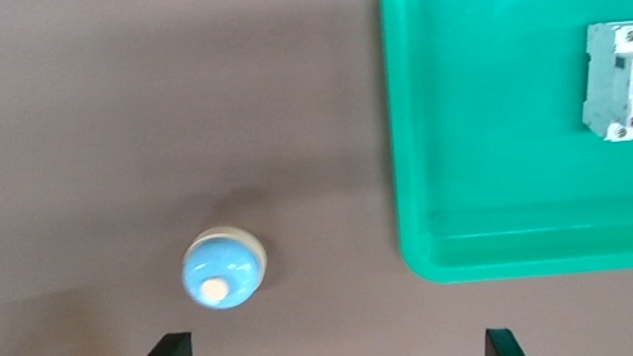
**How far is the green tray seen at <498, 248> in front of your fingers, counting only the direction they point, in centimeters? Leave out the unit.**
23.2

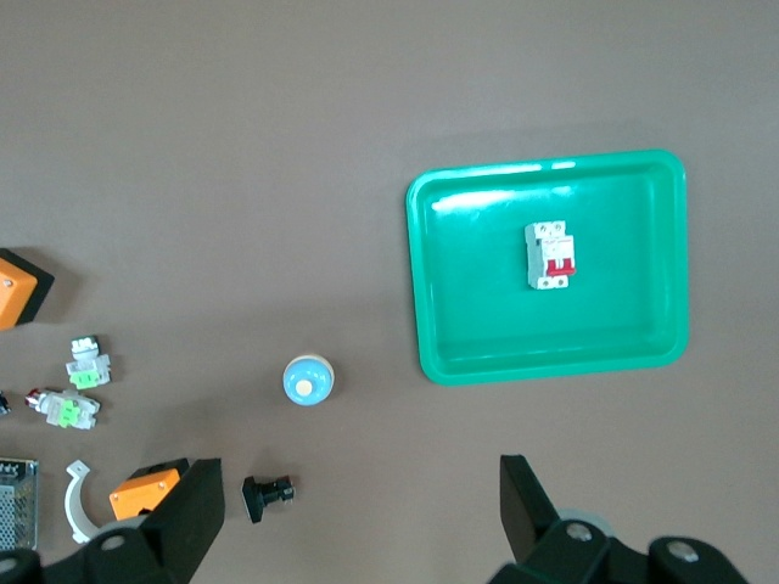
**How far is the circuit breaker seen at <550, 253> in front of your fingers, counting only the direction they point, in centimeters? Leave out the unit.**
37.0

